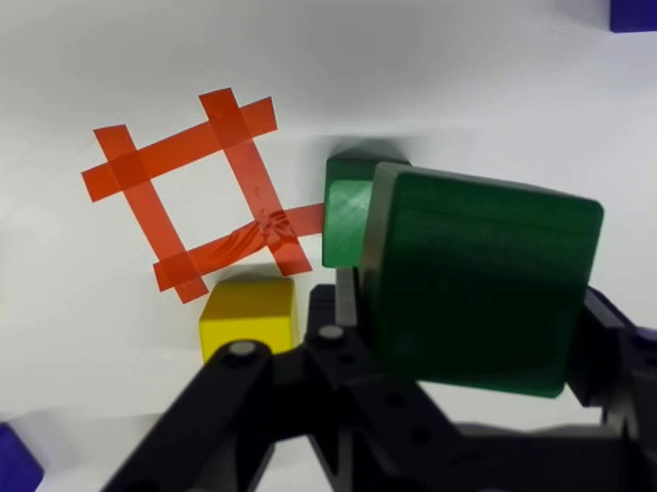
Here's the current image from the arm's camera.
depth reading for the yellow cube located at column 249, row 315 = 11.9 inches
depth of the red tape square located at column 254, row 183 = 12.8 inches
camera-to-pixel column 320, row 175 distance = 12.8 inches
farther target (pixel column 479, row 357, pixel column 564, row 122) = Pixel column 564, row 122
